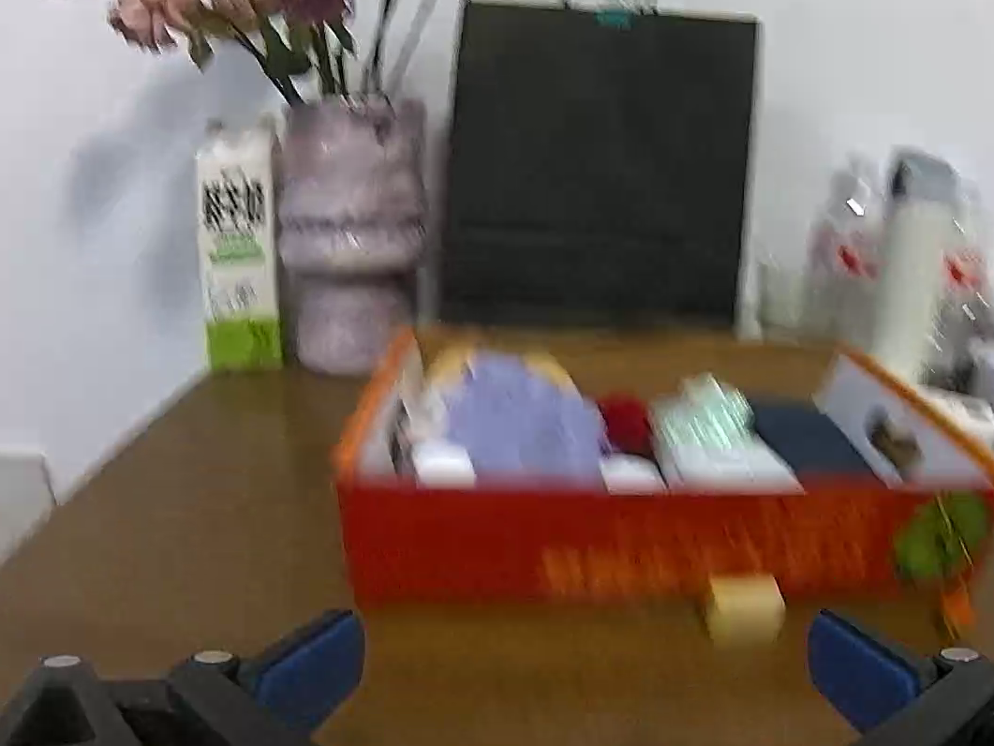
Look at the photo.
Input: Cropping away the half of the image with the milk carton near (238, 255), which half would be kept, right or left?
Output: right
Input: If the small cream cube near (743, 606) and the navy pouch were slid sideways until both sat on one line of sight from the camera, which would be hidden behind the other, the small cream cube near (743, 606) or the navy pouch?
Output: the navy pouch
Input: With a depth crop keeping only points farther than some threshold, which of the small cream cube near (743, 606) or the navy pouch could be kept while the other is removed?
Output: the navy pouch
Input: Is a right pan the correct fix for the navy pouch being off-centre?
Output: yes
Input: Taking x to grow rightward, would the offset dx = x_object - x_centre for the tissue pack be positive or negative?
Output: positive
